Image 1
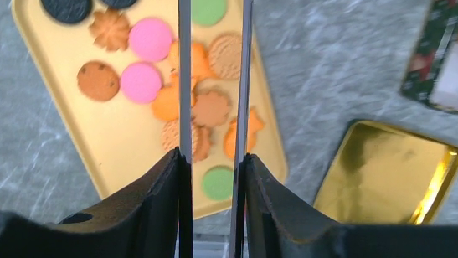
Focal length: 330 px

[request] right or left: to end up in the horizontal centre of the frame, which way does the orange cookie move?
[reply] Right
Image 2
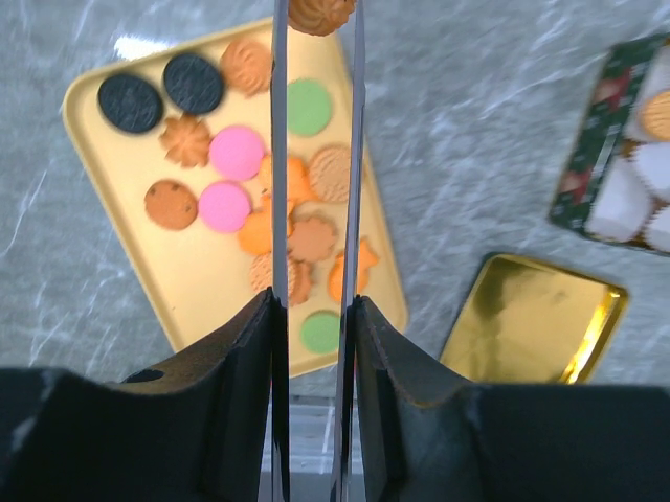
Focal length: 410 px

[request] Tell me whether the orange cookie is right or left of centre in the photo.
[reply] Left
